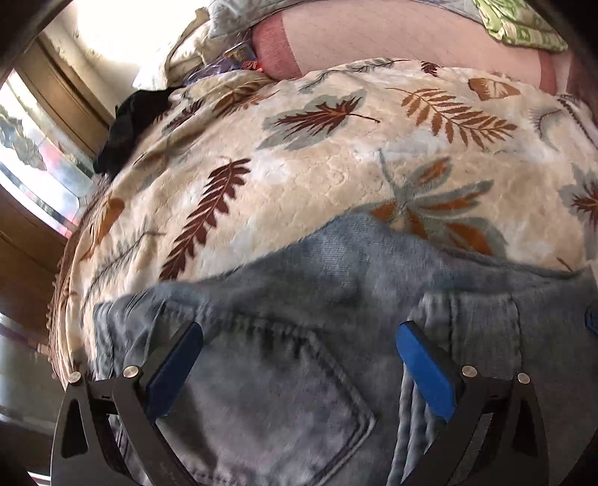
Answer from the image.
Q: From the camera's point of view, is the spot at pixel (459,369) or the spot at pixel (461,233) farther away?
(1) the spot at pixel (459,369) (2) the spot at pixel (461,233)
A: 2
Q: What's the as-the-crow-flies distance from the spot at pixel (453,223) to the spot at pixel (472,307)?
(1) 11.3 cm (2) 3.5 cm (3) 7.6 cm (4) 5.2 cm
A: 3
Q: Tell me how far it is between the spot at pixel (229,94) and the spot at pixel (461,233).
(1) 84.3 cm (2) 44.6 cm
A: 2
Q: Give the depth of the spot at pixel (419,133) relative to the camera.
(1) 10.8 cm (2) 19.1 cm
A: 2
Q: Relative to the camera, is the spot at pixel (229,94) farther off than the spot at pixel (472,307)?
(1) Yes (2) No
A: 1
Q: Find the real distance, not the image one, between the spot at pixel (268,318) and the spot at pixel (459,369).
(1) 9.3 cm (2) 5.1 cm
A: 1
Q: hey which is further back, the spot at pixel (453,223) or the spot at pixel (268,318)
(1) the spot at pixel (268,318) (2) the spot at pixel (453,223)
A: 2
